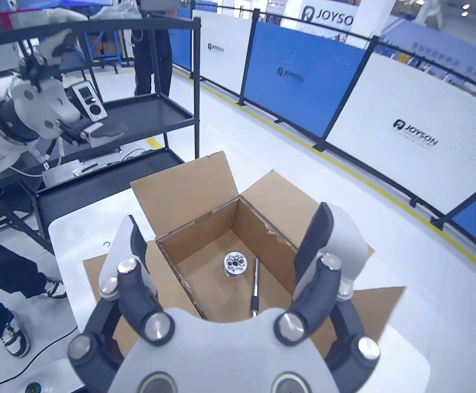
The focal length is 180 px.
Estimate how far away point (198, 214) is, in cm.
40.0
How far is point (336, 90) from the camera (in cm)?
174.2
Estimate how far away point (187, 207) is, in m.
0.386
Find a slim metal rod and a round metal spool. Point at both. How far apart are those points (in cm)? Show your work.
Slim metal rod: pixel (255, 282), depth ~ 46.0 cm
Round metal spool: pixel (234, 263), depth ~ 44.2 cm
Difference across the image ~ 7.6 cm
Depth difference = 46.0 - 44.2 = 1.8 cm
Total distance = sqrt(difference across the image**2 + depth difference**2) = sqrt(7.6**2 + 1.8**2) = 7.8 cm
